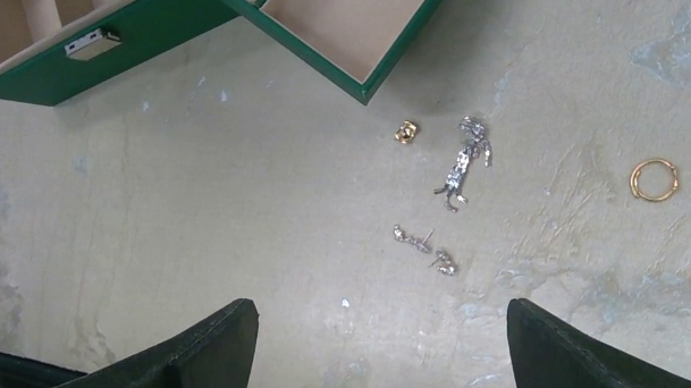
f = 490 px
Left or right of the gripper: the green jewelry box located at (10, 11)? left
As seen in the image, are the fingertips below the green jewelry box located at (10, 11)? yes
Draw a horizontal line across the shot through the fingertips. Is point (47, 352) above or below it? below
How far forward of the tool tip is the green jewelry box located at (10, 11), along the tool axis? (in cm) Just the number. 30.1
